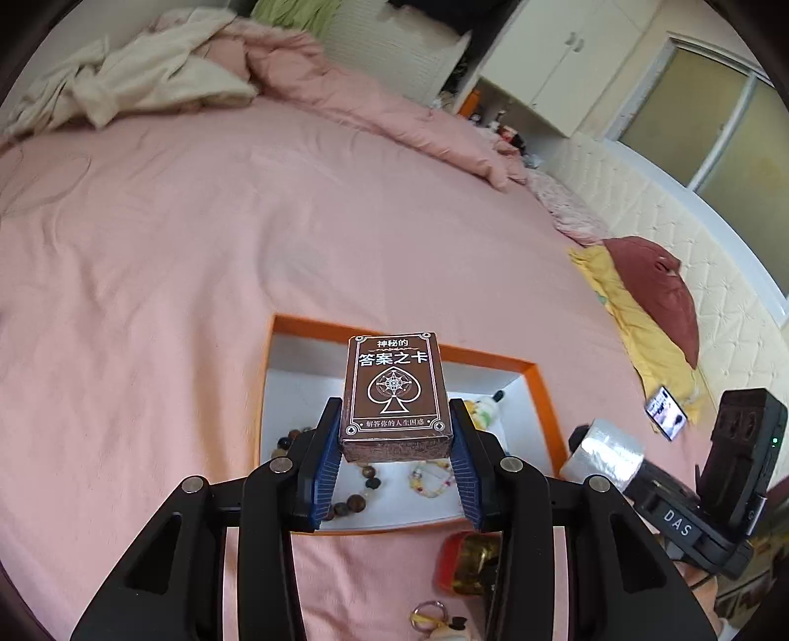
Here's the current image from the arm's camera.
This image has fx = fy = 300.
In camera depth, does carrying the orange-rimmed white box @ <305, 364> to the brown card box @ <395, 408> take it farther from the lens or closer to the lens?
closer
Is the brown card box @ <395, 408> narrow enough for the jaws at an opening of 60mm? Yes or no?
yes
